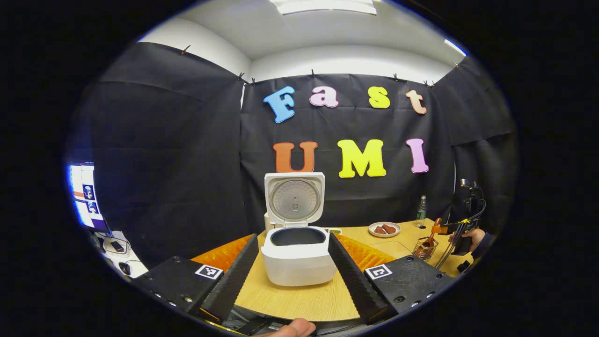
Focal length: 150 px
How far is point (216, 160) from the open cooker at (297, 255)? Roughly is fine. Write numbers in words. eighty-three centimetres
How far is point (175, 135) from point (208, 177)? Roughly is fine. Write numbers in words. thirty-seven centimetres
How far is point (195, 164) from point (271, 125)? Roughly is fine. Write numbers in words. sixty-three centimetres
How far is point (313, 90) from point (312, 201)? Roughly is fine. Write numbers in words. ninety-seven centimetres
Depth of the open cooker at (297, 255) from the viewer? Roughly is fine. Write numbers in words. twenty-nine centimetres
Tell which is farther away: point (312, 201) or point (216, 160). point (216, 160)
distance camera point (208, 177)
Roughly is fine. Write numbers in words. eighty centimetres
